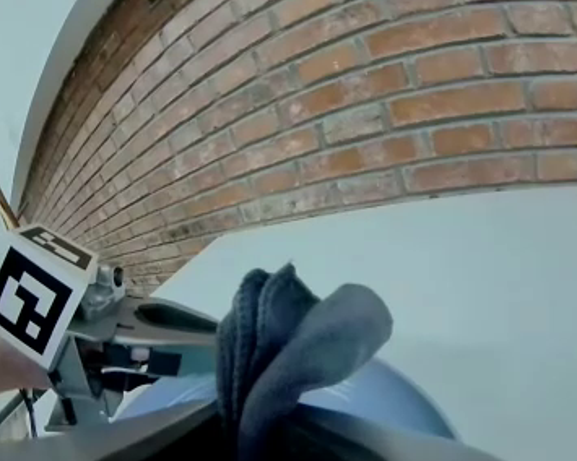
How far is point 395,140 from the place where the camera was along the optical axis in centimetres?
43.5

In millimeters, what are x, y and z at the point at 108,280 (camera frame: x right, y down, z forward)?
(-140, 34, 157)

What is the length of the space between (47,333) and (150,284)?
103.3 cm

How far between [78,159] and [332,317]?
116.0cm

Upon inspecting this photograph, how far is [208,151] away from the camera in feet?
1.905

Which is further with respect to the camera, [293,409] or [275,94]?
[275,94]

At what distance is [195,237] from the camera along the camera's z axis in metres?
0.728

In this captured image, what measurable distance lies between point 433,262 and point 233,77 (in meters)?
0.492

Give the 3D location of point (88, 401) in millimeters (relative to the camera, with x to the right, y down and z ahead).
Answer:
(-149, 126, 118)

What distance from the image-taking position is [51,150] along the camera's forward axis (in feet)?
2.773

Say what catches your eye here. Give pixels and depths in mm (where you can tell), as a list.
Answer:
- plate (397, 393)
- cloth (275, 338): 99 mm

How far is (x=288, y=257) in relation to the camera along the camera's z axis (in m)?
0.420

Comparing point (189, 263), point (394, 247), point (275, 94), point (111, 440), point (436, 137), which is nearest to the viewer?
point (111, 440)

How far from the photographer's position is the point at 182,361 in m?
0.150

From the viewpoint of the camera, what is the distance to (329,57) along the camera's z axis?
1.349ft

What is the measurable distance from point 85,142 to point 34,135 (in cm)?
35.5

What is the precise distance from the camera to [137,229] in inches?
32.81

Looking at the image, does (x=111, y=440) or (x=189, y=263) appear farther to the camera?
(x=189, y=263)
